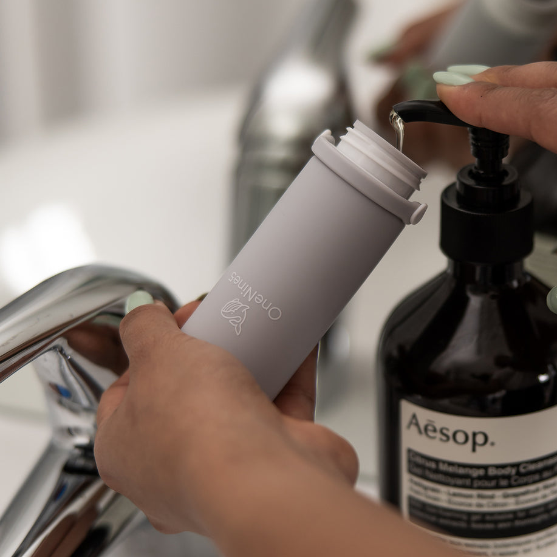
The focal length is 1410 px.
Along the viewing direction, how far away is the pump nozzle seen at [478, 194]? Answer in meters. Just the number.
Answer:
0.504
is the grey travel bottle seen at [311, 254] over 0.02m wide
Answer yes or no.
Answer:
yes
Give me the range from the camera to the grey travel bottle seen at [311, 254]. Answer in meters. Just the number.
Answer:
0.474
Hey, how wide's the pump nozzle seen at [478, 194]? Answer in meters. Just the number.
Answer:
0.030
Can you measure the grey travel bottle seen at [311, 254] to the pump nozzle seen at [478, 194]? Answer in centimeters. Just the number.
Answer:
6.9
